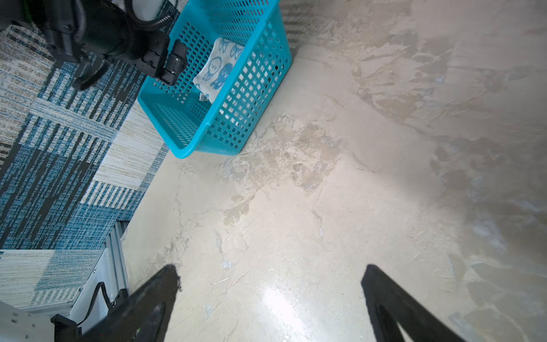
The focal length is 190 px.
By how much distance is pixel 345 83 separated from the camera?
0.894 feet

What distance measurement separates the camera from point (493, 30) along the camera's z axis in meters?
0.19

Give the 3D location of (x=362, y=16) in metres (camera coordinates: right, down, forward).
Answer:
(0.138, -0.213, 0.289)

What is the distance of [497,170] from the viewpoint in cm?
16.4

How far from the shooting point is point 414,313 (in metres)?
0.07

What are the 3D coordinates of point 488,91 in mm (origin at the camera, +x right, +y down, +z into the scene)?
(207, -68, 183)

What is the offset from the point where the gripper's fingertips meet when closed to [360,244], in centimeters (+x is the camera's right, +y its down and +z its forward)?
(9.7, 2.6, 11.1)

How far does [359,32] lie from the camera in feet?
0.93

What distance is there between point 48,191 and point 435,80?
77.2cm

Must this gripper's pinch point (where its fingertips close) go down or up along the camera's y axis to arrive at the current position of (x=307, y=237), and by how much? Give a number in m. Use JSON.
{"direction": "down", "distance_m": 0.030}

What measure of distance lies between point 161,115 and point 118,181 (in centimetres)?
30.4

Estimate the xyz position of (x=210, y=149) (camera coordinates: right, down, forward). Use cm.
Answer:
(-9.4, -2.8, 30.0)

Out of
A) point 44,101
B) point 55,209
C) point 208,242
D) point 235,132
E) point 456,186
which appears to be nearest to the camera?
point 456,186

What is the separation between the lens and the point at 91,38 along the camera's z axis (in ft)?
0.69

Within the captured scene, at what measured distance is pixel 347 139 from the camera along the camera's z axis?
24.7 centimetres

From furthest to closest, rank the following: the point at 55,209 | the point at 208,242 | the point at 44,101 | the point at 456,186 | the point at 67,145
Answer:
the point at 55,209 > the point at 67,145 > the point at 44,101 > the point at 208,242 > the point at 456,186

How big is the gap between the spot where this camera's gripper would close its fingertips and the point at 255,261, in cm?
19.4

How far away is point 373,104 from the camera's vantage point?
0.24 m

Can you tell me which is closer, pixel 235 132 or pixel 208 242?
pixel 235 132

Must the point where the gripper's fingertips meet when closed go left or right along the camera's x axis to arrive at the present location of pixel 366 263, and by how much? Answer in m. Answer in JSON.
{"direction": "right", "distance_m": 0.099}

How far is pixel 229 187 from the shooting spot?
1.141 feet

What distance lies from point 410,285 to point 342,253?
0.206ft

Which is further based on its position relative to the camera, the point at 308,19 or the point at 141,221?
the point at 141,221

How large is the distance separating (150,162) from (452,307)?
0.68 meters

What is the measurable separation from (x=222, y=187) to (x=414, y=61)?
0.33 meters

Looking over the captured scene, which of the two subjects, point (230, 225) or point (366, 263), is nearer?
point (366, 263)

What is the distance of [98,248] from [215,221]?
51.5cm
